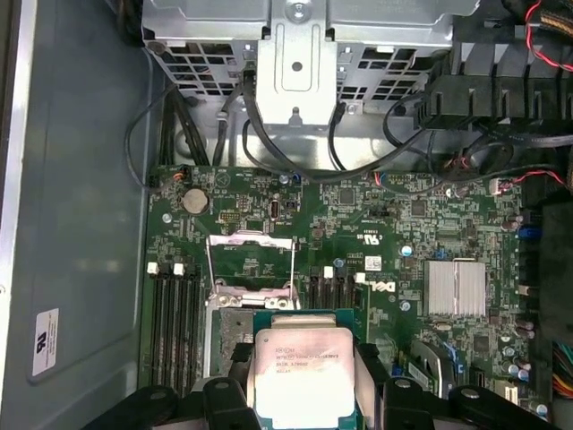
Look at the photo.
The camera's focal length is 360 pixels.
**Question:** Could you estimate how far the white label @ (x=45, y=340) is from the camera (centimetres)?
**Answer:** Somewhere near 17.6 centimetres.

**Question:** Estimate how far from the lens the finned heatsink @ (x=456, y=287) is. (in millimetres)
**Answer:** Its depth is about 275 millimetres.

